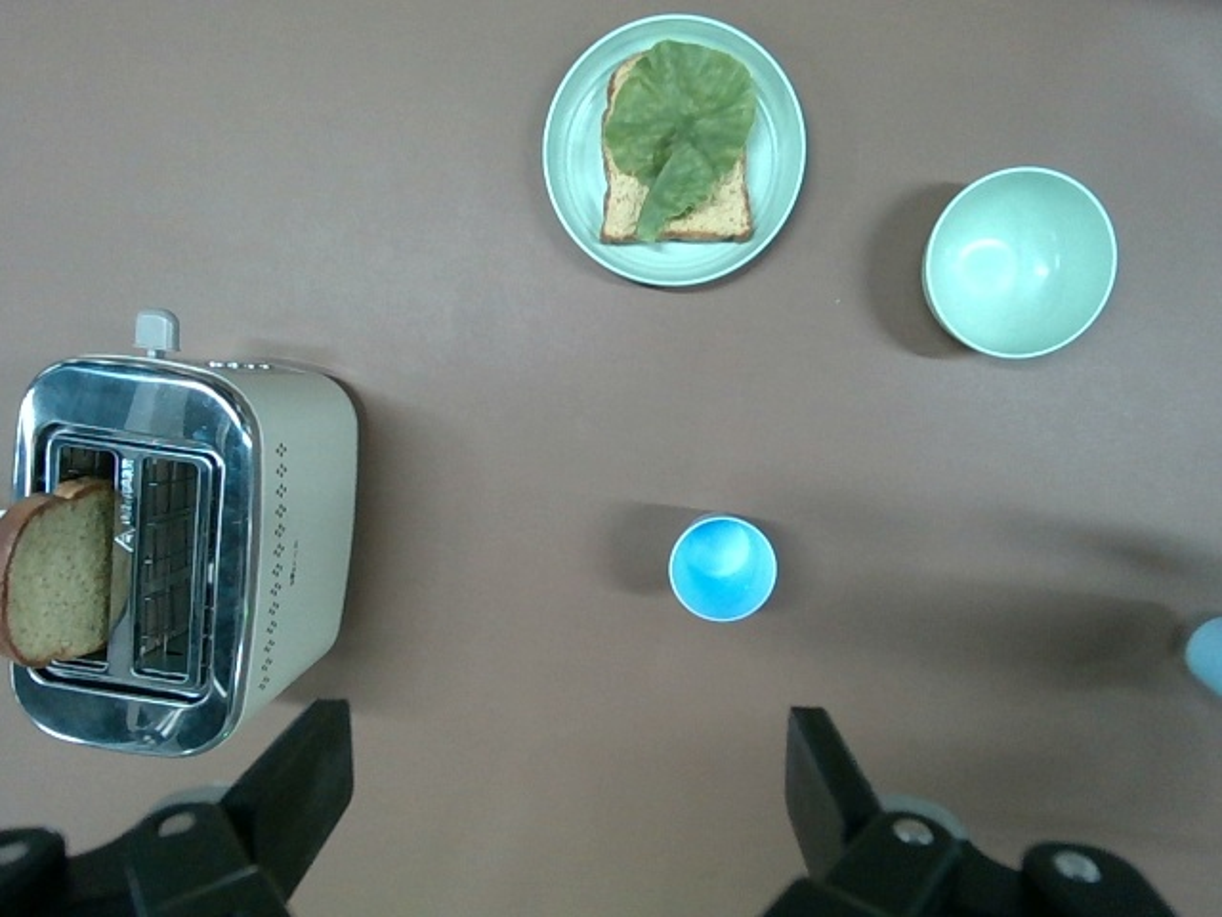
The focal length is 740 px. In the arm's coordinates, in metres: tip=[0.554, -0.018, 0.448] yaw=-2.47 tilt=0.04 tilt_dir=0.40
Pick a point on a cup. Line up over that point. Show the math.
Cup: at (720, 566)
Spot straight below the gripper: (627, 499)
Offset right in the picture: about 0.075 m
Offset up in the picture: about -0.054 m
Picture right, in the arm's axes = (cos(yaw), sin(yaw)) = (cos(-2.47), sin(-2.47)) = (-0.783, -0.622)
Picture up, in the arm's axes = (-sin(yaw), cos(yaw)) = (0.622, -0.783)
Move = offset right * picture right + offset up * picture up = 0.075 * (-0.783, -0.622) + (-0.054) * (0.622, -0.783) = (-0.092, -0.004) m
Target = tip + move = (0.554, -0.018) + (-0.092, -0.004) = (0.462, -0.022) m
Length of the move = sqrt((-0.092)^2 + (-0.004)^2) = 0.092 m
Lined up before moving (within 0.02 m)? 0.092 >= 0.02, so no
